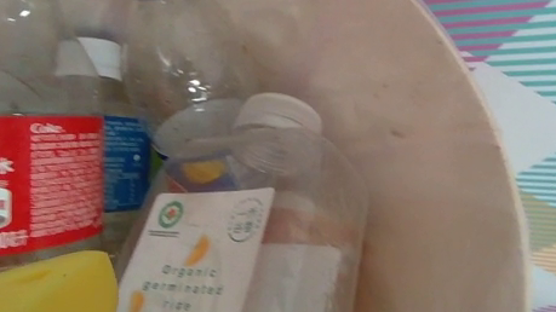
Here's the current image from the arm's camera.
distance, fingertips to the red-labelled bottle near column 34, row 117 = 13.2 cm.
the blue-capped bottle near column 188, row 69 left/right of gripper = Left.
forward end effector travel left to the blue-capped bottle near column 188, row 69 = 14.7 cm.
